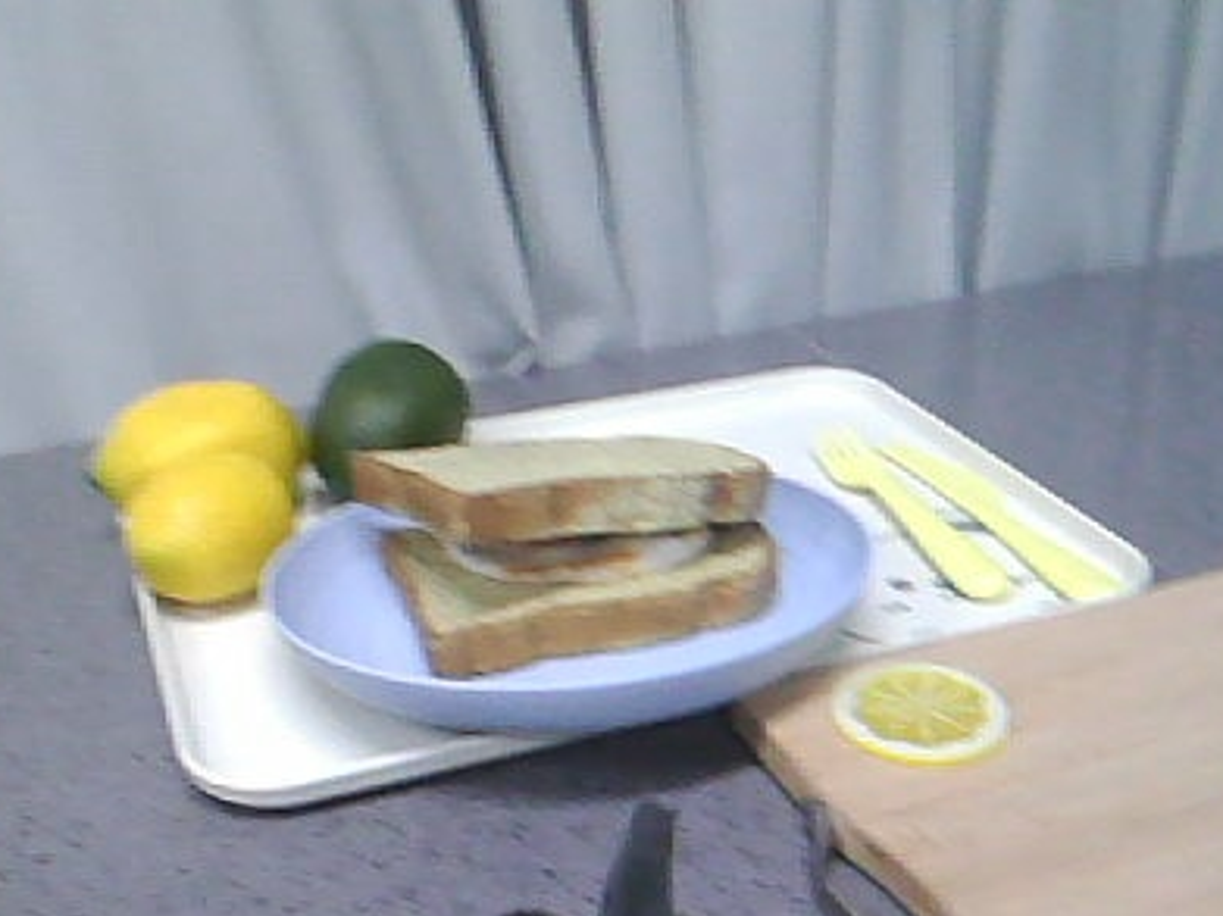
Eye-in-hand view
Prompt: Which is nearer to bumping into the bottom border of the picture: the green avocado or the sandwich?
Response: the sandwich

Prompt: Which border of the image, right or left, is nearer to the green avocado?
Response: left

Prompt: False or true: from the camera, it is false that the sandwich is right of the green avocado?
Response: false

